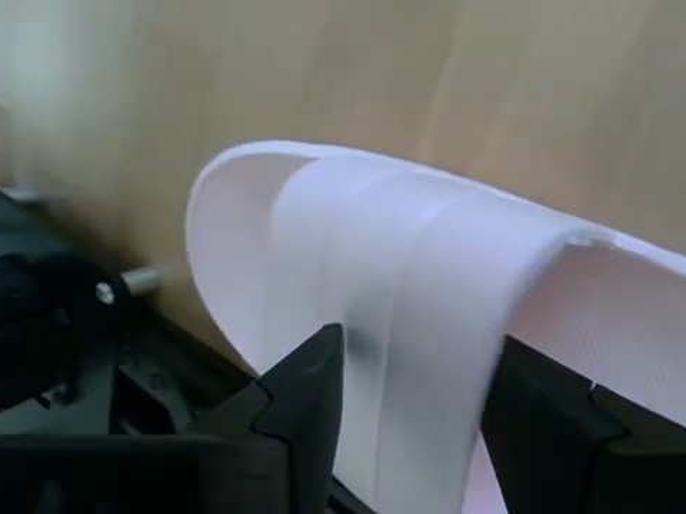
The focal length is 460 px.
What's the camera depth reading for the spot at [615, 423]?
6.0 cm.
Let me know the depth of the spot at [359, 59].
15.4 cm.
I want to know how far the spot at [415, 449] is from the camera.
10.7 cm.
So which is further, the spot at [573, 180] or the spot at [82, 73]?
The spot at [82, 73].
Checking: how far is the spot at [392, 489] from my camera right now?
11.6 cm.
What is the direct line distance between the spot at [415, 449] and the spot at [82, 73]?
22.9 cm.
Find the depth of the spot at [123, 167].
22.3 cm.
